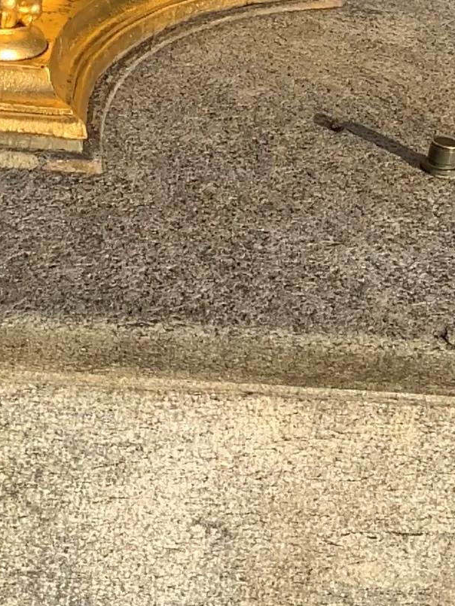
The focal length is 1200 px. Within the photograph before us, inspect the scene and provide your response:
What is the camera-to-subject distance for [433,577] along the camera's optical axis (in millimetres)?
1250

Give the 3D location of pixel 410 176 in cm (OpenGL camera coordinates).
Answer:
(18, 13, -119)

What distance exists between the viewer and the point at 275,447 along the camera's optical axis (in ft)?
3.75

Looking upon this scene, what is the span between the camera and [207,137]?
121 centimetres

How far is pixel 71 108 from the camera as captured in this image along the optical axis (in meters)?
1.13

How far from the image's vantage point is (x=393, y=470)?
1.17 metres

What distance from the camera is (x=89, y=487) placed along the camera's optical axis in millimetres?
1146

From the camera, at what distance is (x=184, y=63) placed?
4.51 ft

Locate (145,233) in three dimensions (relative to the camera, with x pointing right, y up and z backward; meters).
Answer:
(-0.07, 0.06, -1.02)

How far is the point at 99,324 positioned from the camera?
911mm

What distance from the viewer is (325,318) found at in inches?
37.4
